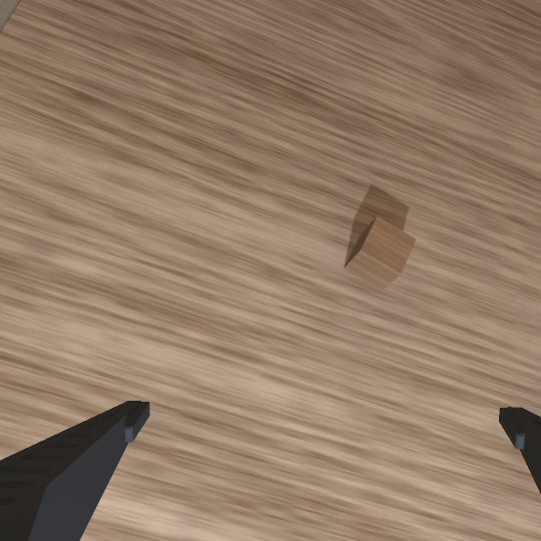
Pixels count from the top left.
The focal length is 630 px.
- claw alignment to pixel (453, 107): 10.4 cm right and 9.7 cm up
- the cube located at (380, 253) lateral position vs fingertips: 3.5 cm right
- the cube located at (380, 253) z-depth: 40.2 cm
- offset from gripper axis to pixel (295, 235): 2.1 cm left and 0.7 cm up
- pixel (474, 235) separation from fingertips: 33.6 cm
